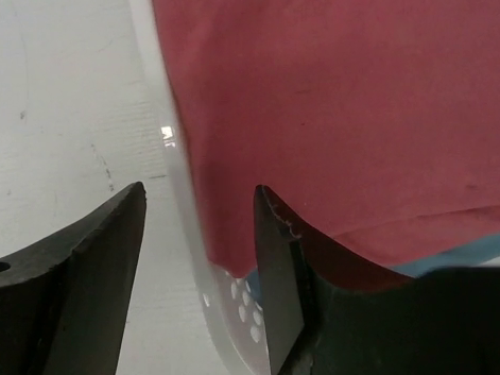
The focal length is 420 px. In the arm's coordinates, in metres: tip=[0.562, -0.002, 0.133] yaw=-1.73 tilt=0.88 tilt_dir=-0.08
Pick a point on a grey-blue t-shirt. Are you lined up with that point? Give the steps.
Grey-blue t-shirt: at (476, 255)
Spot straight below the gripper: (209, 184)
Gap right in the picture ~ 0.130 m
Gap up in the picture ~ -0.035 m
Picture right, in the arm's axes = (cos(yaw), sin(yaw)) = (cos(-1.73), sin(-1.73)) = (-0.159, -0.987)
Picture up, in the arm's axes = (-sin(yaw), cos(yaw)) = (0.987, -0.159)
Move = gap right * picture right + gap up * picture up = 0.130 * (-0.159, -0.987) + (-0.035) * (0.987, -0.159) = (-0.055, -0.123) m
New position = tip + move = (0.562, -0.002) + (-0.055, -0.123) = (0.507, -0.125) m
Distance to move = sqrt((-0.055)**2 + (-0.123)**2) = 0.135 m
Lined up (within 0.02 m)? 0.135 >= 0.02, so no
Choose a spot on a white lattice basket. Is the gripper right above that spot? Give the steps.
White lattice basket: at (154, 89)
Spot straight below the gripper: (209, 184)
Gap right in the picture ~ -0.042 m
Gap up in the picture ~ 0.051 m
Picture right, in the arm's axes = (cos(yaw), sin(yaw)) = (cos(-1.73), sin(-1.73)) = (-0.159, -0.987)
Picture up, in the arm's axes = (-sin(yaw), cos(yaw)) = (0.987, -0.159)
Move = gap right * picture right + gap up * picture up = -0.042 * (-0.159, -0.987) + 0.051 * (0.987, -0.159) = (0.057, 0.033) m
New position = tip + move = (0.562, -0.002) + (0.057, 0.033) = (0.619, 0.031) m
Distance to move = sqrt(0.057**2 + 0.033**2) = 0.066 m
Lined up (within 0.02 m)? 0.066 >= 0.02, so no
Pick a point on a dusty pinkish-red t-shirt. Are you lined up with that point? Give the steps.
Dusty pinkish-red t-shirt: at (354, 47)
Spot straight below the gripper: (209, 184)
Gap right in the picture ~ 0.066 m
Gap up in the picture ~ 0.064 m
Picture right, in the arm's axes = (cos(yaw), sin(yaw)) = (cos(-1.73), sin(-1.73)) = (-0.159, -0.987)
Picture up, in the arm's axes = (-sin(yaw), cos(yaw)) = (0.987, -0.159)
Move = gap right * picture right + gap up * picture up = 0.066 * (-0.159, -0.987) + 0.064 * (0.987, -0.159) = (0.053, -0.075) m
New position = tip + move = (0.562, -0.002) + (0.053, -0.075) = (0.615, -0.077) m
Distance to move = sqrt(0.053**2 + (-0.075)**2) = 0.092 m
Lined up (within 0.02 m)? 0.092 >= 0.02, so no
